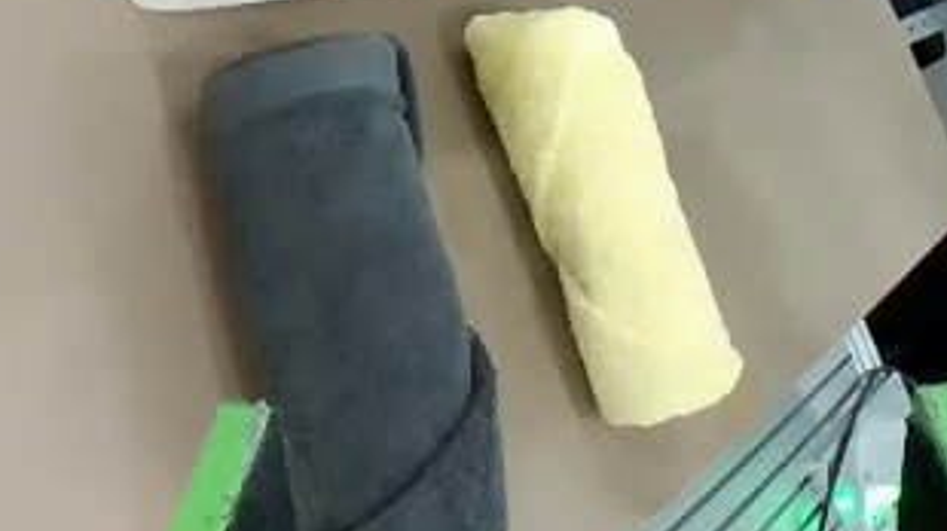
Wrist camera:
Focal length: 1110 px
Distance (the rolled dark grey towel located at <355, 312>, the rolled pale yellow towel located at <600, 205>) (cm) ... 18
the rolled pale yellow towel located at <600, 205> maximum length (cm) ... 22
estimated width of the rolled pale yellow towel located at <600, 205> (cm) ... 7
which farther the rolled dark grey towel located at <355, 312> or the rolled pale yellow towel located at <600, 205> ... rolled pale yellow towel
